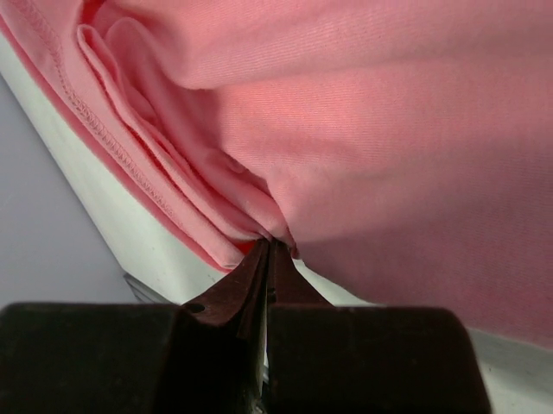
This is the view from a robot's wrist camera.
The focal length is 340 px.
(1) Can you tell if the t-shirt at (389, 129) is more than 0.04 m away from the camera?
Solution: Yes
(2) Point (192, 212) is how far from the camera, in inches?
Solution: About 5.6 in
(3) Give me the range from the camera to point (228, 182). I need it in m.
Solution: About 0.131 m
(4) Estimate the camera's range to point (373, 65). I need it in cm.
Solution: About 7.8 cm
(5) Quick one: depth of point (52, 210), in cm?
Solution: About 52.3 cm
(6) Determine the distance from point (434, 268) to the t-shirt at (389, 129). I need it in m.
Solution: About 0.039 m
